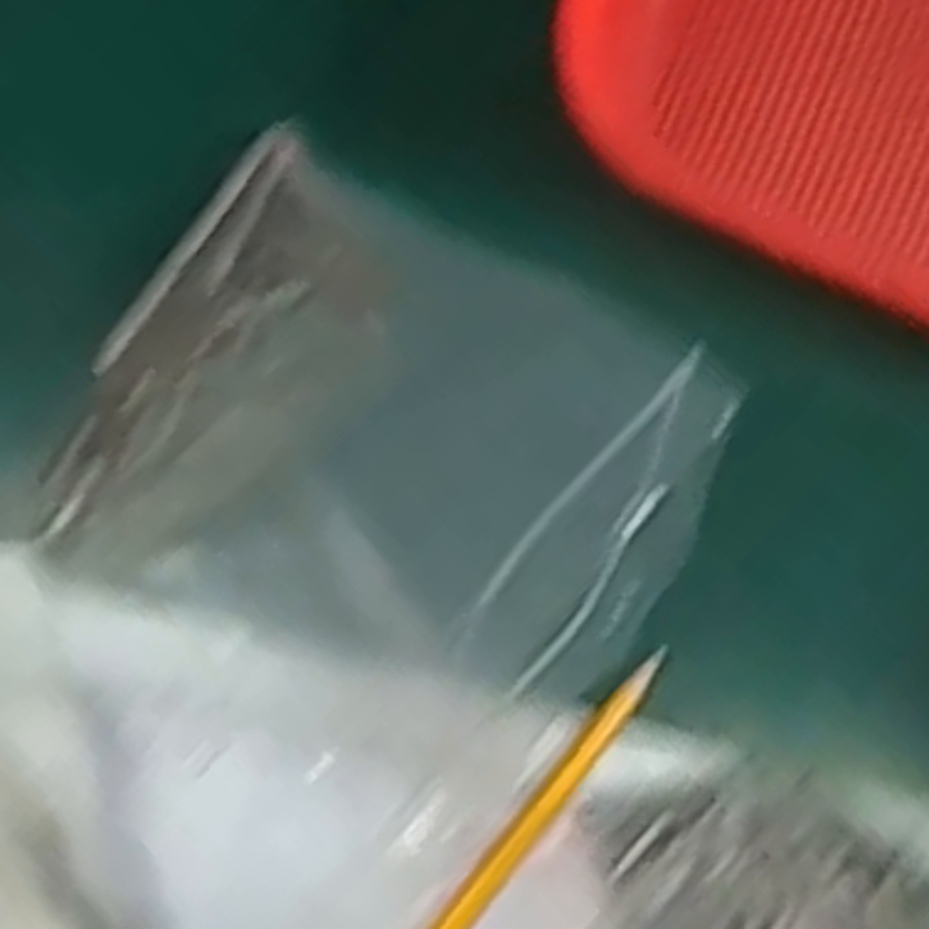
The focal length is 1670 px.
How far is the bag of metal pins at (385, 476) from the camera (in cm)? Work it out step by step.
Edges: (122, 314), (657, 605)
True span ≈ 18.0 cm
Apparent span = √((657 − 122)² + (605 − 314)²) = 609 px
Distance = focal length × true span ÷ apparent span = 1670 × 18.0 ÷ 609 = 49.4 cm
